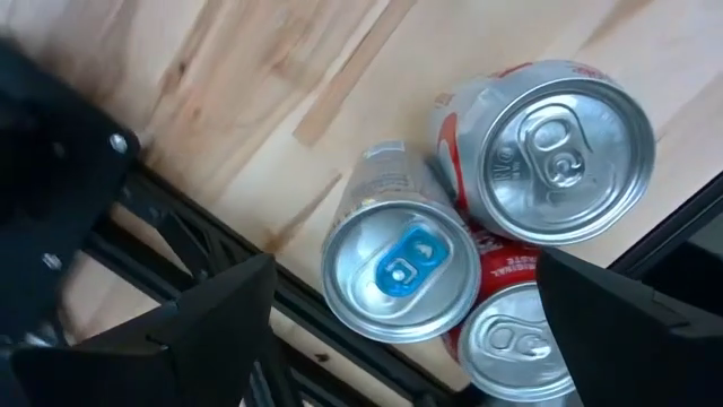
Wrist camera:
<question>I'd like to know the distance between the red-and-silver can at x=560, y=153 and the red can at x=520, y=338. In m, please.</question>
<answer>0.070 meters.</answer>
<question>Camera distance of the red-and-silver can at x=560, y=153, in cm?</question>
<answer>11.7 centimeters.</answer>
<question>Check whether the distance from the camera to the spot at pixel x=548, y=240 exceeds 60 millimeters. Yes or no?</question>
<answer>Yes.</answer>
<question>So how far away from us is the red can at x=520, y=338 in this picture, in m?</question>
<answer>0.137 meters.</answer>
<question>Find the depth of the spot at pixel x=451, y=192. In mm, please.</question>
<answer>138 millimeters.</answer>
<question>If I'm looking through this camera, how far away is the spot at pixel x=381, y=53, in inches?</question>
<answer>8.8 inches.</answer>
